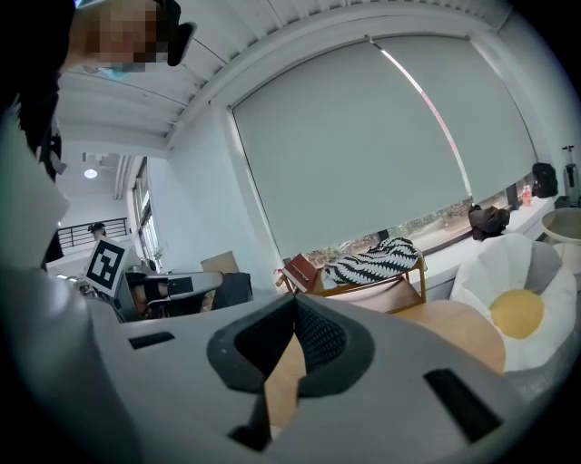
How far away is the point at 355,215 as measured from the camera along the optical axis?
0.982 metres

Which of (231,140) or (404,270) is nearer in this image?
(404,270)

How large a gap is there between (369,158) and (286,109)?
0.859 m

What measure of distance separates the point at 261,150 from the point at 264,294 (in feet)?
4.437

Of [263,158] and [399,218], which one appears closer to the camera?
[399,218]

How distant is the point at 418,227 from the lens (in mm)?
1018

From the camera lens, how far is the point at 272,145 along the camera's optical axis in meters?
1.131

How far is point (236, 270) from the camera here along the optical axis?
1.246m

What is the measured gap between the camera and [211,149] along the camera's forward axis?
1.174 metres

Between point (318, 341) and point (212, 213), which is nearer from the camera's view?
point (318, 341)

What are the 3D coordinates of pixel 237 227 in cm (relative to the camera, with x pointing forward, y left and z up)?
(116.6, 51.1, 0.0)

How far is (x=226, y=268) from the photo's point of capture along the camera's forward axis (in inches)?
50.79

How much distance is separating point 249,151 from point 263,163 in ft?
0.780

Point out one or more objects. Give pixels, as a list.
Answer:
- table [455,332]

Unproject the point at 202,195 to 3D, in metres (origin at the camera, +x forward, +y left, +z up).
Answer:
(1.297, 0.990, 0.352)

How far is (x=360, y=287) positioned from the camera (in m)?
0.846

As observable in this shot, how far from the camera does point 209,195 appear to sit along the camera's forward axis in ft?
4.123

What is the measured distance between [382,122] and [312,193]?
79.2 cm
